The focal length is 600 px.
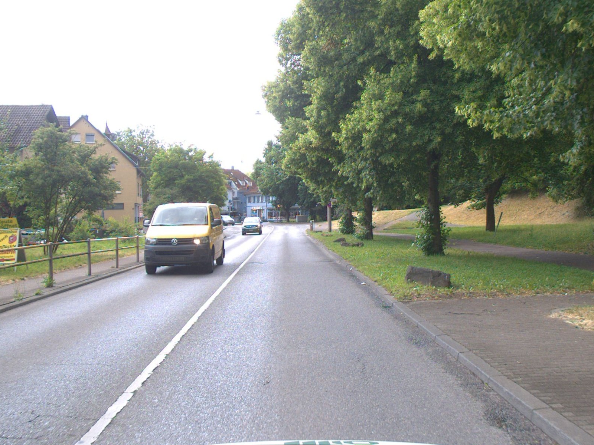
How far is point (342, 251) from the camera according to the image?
78.6 ft

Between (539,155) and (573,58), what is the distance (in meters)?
11.6

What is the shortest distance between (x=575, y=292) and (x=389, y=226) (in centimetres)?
4850

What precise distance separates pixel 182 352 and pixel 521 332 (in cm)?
427

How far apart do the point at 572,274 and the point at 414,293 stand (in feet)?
15.0

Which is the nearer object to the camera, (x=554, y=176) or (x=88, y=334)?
(x=88, y=334)

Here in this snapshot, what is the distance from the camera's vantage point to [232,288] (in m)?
13.2

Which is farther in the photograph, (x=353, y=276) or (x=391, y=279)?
(x=353, y=276)

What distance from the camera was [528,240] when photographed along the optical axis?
86.6ft

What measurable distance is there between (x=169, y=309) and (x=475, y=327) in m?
5.00

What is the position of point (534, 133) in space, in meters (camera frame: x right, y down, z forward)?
(3.29, -1.18, 8.29)

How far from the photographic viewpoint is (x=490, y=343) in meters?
7.12

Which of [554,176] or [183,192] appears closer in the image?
[554,176]

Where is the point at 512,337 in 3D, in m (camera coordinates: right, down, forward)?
(2.67, 1.35, 7.41)

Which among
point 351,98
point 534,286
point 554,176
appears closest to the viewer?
point 534,286

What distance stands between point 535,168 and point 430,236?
167 inches

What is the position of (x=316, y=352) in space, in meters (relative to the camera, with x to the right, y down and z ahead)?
(0.23, 1.44, 7.01)

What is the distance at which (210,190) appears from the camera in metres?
49.6

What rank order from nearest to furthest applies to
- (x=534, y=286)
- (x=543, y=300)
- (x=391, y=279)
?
(x=543, y=300) → (x=534, y=286) → (x=391, y=279)

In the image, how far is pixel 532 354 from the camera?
6421 mm

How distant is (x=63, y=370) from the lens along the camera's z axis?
20.1ft

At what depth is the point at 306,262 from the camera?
2085 cm

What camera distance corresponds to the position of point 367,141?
1631 centimetres
